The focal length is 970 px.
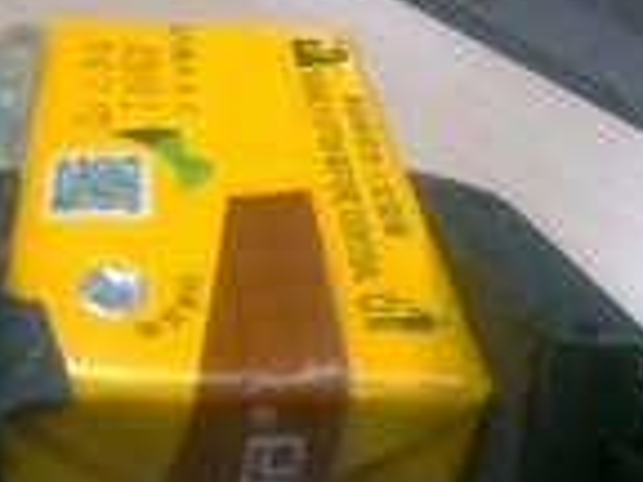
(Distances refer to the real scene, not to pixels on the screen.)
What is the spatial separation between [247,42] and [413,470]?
0.065 metres

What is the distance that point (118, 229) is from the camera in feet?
0.278

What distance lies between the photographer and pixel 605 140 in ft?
1.664

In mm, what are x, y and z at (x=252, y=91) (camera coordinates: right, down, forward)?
(-8, -17, 112)

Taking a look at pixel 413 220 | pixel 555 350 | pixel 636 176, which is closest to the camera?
pixel 555 350

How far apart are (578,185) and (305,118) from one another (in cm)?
38.7

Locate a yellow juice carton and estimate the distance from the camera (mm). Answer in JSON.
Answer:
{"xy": [221, 314], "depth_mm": 80}

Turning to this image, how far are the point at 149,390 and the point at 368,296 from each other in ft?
0.069

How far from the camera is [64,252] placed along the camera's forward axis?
0.269 ft

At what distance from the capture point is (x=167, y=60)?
118mm

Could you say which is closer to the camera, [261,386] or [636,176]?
[261,386]

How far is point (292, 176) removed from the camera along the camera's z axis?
96mm

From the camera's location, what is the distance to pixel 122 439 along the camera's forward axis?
0.075 m

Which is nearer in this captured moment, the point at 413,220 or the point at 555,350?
the point at 555,350

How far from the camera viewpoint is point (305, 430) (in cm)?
7.8

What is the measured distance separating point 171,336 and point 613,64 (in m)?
1.821

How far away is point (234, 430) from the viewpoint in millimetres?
77

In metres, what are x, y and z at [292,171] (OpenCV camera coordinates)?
(-0.003, -0.007, 0.096)
